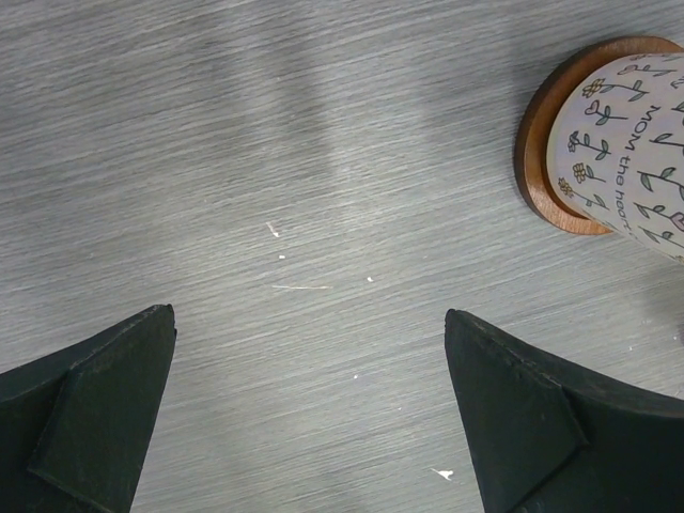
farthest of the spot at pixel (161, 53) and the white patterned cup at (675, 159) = The spot at pixel (161, 53).
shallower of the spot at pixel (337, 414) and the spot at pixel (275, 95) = The spot at pixel (275, 95).
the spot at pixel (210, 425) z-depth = 31.0 centimetres.
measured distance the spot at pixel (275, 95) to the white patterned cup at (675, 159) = 17.4 centimetres.
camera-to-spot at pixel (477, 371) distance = 12.1 centimetres.
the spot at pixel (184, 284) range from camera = 26.5 centimetres.
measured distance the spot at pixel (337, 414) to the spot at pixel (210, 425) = 8.8 centimetres.
